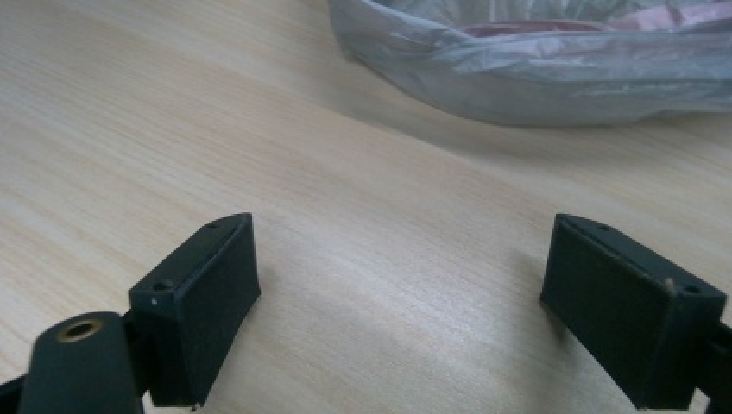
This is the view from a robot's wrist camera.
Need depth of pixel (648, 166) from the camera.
12.6 centimetres
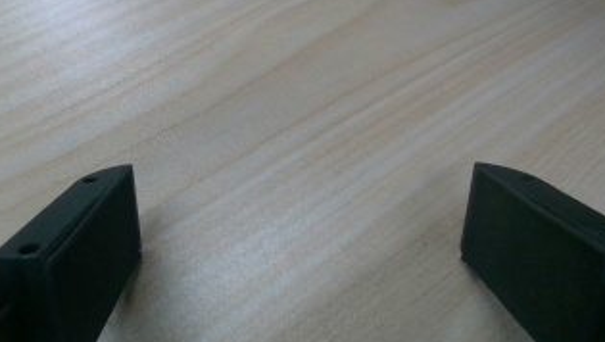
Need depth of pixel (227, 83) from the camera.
12.9 centimetres
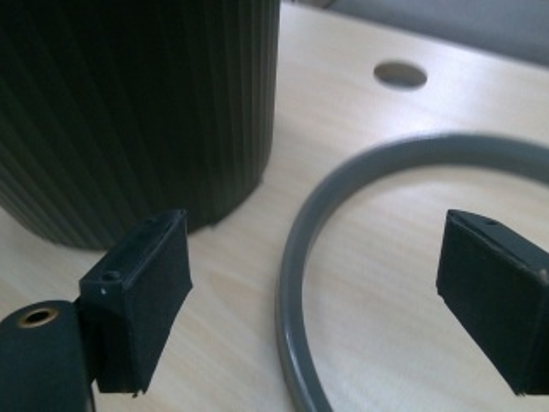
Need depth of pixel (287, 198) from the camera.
25.1 centimetres
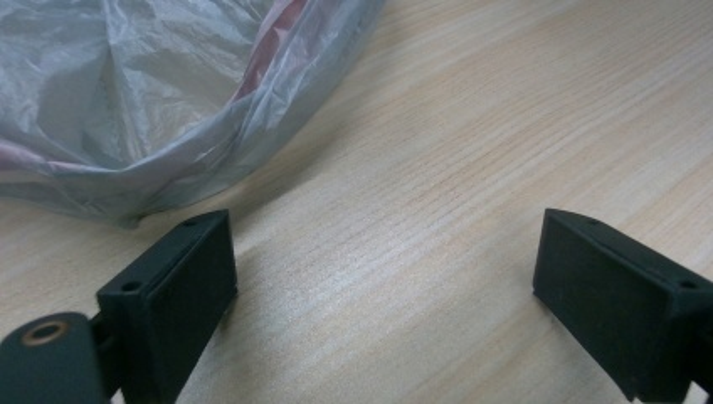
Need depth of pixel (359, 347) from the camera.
9.7 centimetres
